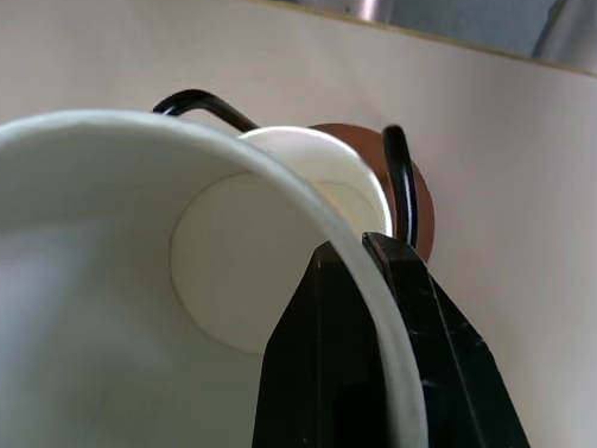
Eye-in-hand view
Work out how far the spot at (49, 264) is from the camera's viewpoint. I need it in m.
0.096 m.
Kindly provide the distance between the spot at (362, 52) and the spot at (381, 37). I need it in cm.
Best guess: 1.3 cm.
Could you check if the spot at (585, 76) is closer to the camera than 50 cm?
yes
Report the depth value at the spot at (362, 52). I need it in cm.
Somewhere near 25.3 cm.
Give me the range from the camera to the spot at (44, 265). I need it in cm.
About 9.5 cm.
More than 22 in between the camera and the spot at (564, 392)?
no
